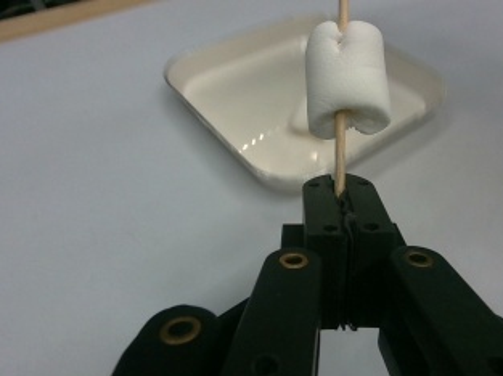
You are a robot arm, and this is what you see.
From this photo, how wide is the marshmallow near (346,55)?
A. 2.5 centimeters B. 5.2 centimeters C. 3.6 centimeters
A
